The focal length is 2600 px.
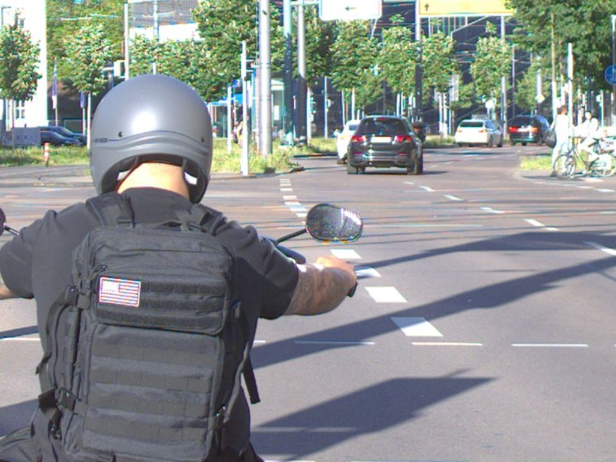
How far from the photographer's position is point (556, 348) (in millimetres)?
17248

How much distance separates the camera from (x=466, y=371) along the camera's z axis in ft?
51.1

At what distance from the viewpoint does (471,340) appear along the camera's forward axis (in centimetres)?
1762

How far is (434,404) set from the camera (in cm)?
1371

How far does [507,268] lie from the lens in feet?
81.4

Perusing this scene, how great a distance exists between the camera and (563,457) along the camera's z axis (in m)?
11.6

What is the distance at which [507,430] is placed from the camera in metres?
12.7

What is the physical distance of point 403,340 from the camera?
690 inches
